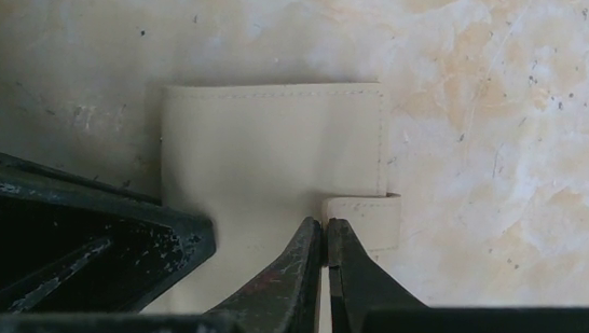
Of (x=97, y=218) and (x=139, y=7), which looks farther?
(x=139, y=7)

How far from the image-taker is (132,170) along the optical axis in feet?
0.510

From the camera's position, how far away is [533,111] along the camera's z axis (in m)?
0.197

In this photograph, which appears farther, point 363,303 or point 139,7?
point 139,7

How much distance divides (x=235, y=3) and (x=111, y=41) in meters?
0.041

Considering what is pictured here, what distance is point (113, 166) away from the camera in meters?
0.154

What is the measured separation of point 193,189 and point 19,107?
0.183 feet

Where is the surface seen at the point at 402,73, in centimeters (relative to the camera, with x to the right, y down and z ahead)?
(4.2, -3.6, 17.6)

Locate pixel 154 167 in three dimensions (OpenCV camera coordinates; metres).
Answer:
(-0.045, 0.000, 0.157)

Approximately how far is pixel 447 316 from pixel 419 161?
15.7cm

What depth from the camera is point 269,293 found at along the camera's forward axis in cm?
8.7

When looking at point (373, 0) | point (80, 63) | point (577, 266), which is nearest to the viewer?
point (80, 63)

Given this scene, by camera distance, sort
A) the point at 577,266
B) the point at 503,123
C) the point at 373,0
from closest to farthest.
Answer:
1. the point at 373,0
2. the point at 503,123
3. the point at 577,266

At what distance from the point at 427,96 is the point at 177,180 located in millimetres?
100

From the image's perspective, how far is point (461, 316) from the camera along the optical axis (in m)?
0.033

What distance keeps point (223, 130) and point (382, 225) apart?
0.064 m

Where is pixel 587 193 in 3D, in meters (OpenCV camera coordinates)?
(0.142, 0.013, 0.213)

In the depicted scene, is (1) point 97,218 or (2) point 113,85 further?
(2) point 113,85

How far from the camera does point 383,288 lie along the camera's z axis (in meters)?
0.087

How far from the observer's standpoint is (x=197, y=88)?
0.140 meters

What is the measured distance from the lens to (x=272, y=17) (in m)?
0.160

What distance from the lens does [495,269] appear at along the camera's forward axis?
0.668 feet
